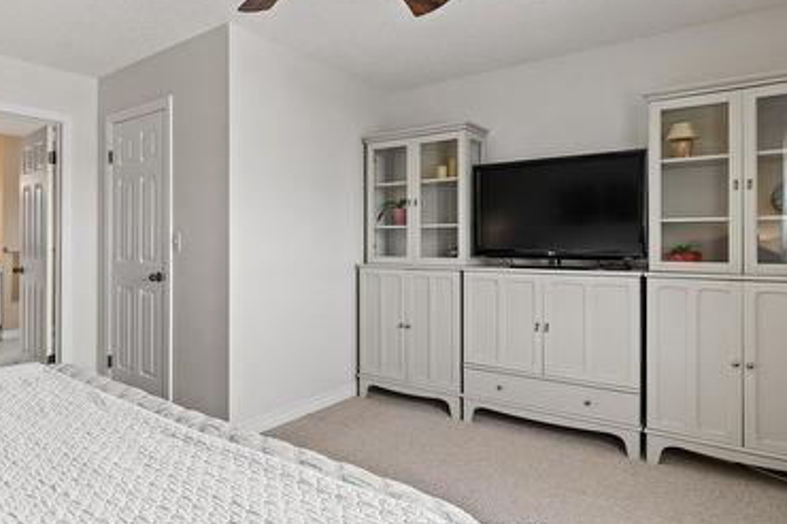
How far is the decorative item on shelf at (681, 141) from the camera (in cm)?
283.6
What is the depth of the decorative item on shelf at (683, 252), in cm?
282.8
